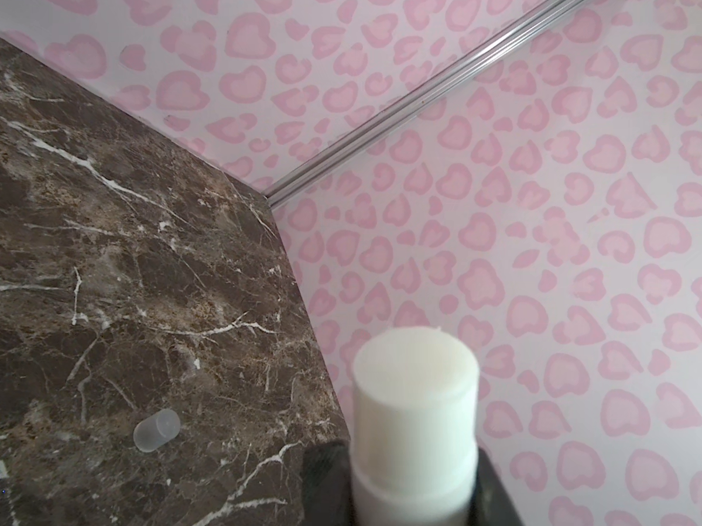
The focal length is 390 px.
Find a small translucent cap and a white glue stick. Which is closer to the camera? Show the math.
Small translucent cap: at (160, 427), depth ≈ 33.1 cm
White glue stick: at (414, 451), depth ≈ 6.4 cm
Compare the depths: 6.4 < 33.1
Answer: white glue stick
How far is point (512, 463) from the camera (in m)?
0.649
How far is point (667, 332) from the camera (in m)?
0.637
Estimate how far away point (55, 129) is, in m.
0.411
